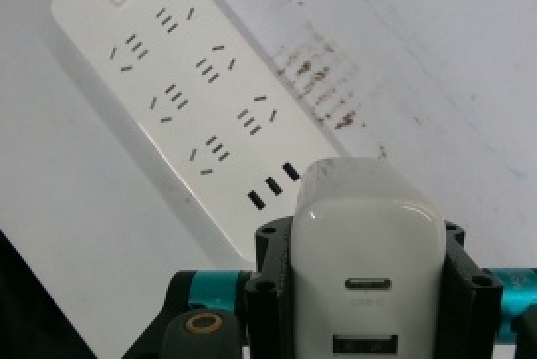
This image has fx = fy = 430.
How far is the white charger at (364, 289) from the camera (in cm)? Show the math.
Physical span ≈ 3.0 cm
Opposite edges: (294, 289), (438, 289)
Apparent span = 438 - 294 = 144 px
Depth = focal length · physical span / apparent span = 430 · 3.0 / 144 = 9.0 cm
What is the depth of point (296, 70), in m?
0.290
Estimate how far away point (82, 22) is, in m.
0.269
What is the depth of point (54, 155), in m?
0.301
